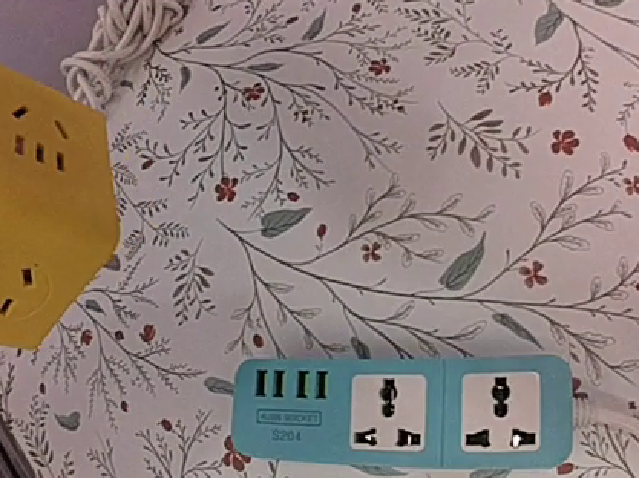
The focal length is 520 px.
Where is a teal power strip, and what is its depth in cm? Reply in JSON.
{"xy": [501, 412], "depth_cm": 21.0}
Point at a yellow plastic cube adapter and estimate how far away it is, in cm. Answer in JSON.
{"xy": [0, 172], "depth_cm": 10.0}
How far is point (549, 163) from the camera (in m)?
0.266
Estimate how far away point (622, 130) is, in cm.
25.7
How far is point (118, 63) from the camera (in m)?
0.395
